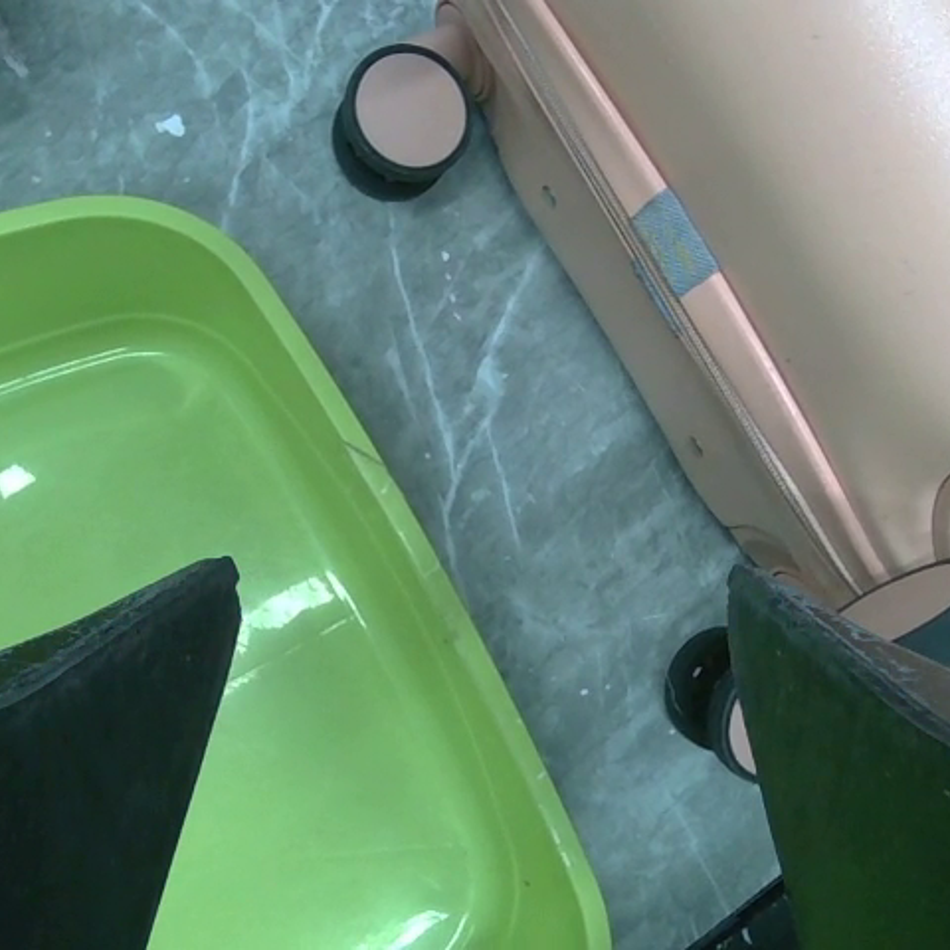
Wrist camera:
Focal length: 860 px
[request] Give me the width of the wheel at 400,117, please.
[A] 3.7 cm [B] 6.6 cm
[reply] B
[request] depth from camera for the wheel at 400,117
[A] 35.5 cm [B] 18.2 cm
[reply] A
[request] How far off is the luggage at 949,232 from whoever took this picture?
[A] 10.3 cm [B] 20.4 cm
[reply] B
